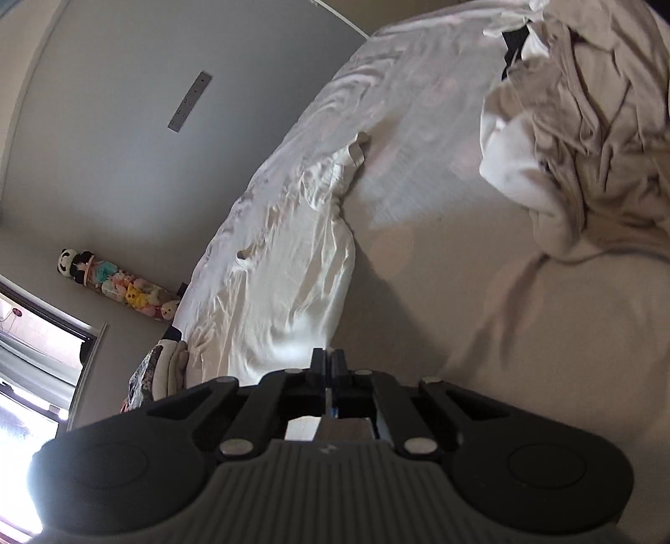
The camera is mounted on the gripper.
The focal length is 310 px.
If you measured straight from the surface at (x=117, y=257) to the surface at (x=415, y=296) with a ruler, what would you get, in meters? 2.55 m
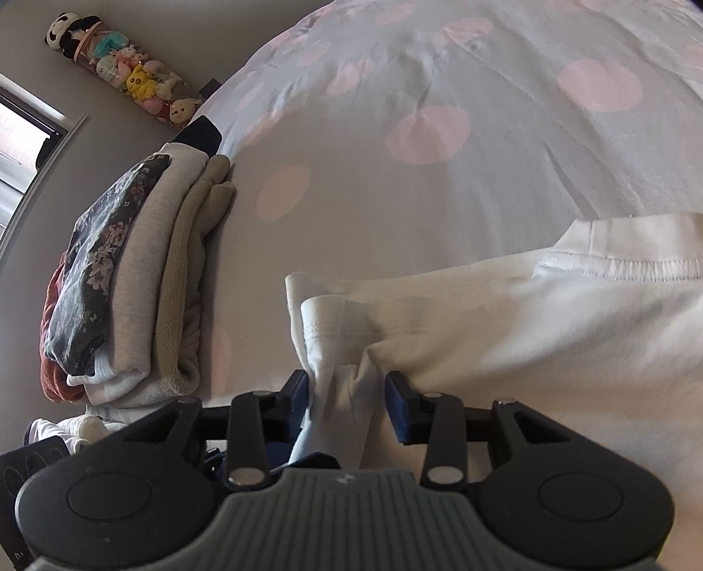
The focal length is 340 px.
If you measured straight from the surface at (x=126, y=148) to the surface at (x=197, y=394) with a ruler, what would you get, in meters? 1.71 m
